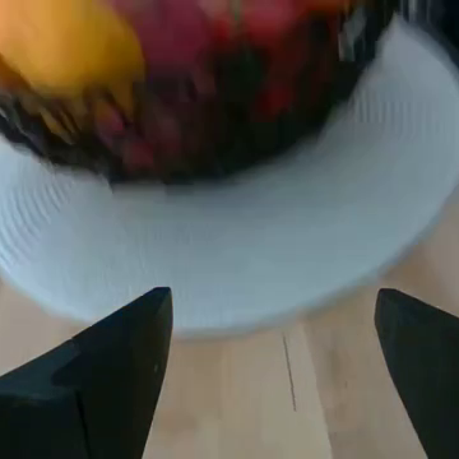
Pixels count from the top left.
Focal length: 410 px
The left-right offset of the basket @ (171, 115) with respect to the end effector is 1.7 inches to the left.
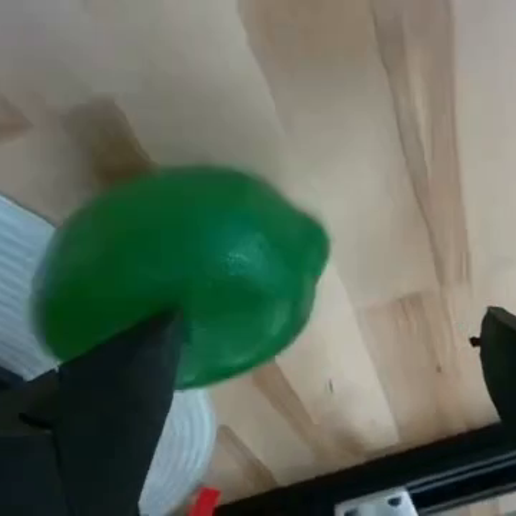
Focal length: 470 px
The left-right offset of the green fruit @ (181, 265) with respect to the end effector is 1.6 inches to the left.
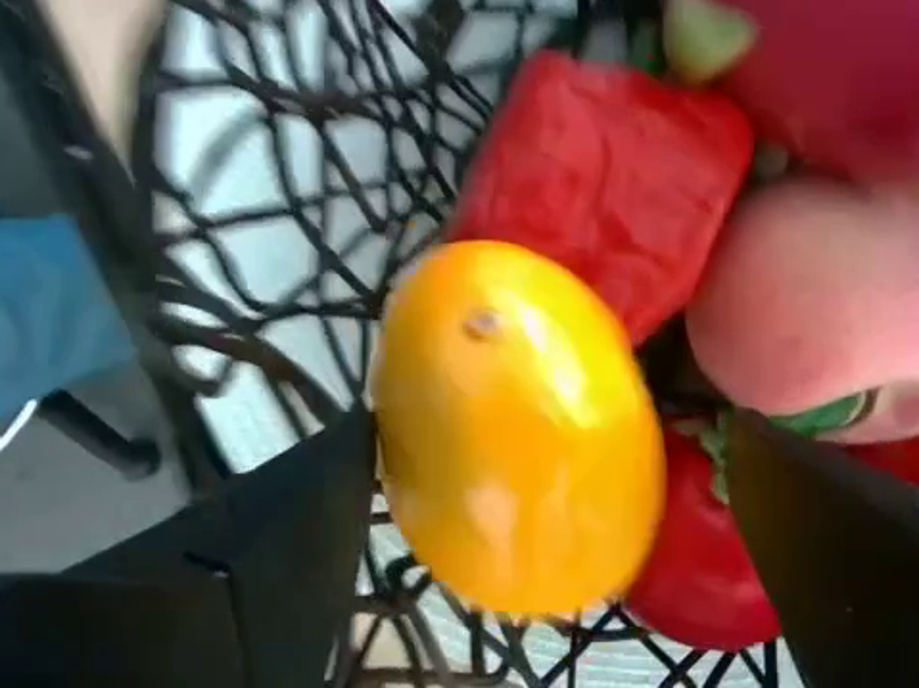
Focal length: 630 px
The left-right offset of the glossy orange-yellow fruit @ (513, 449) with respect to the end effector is 0.4 inches to the left.
